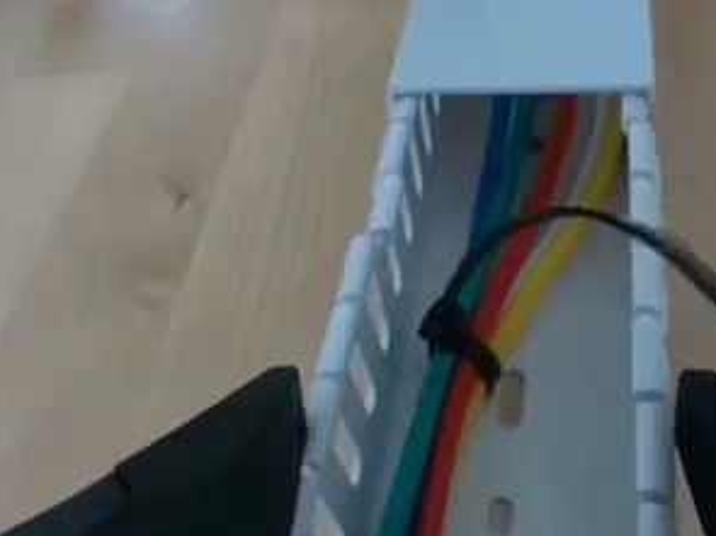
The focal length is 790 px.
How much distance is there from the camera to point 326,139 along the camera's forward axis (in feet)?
0.72

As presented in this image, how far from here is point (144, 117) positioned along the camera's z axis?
24.3cm

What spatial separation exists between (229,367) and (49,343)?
0.05m

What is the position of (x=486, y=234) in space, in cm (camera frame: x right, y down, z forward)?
(2.9, -0.8, 17.4)

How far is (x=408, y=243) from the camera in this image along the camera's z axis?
162 millimetres

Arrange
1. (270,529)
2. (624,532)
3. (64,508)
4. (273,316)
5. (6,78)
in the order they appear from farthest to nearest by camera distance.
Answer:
1. (6,78)
2. (273,316)
3. (624,532)
4. (270,529)
5. (64,508)

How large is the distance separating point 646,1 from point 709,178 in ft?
0.17

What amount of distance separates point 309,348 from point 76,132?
117mm

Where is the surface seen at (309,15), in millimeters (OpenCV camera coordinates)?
(-16, -84, 263)

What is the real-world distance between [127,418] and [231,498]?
102mm

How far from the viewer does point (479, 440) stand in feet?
0.49

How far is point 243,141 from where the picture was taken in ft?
0.75

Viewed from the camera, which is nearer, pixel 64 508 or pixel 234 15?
pixel 64 508

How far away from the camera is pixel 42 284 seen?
20.6 cm

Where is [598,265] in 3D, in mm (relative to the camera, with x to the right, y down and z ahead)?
(52, -1, 167)

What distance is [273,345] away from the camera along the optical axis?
17.8cm

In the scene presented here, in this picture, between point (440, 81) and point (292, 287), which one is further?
point (292, 287)

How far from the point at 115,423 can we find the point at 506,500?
0.282 feet

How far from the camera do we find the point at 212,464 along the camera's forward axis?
77 mm

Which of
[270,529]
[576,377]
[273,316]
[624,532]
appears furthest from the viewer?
[273,316]

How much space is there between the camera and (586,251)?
0.556 feet

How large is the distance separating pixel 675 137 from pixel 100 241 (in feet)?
0.50

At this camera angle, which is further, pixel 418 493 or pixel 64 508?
pixel 418 493
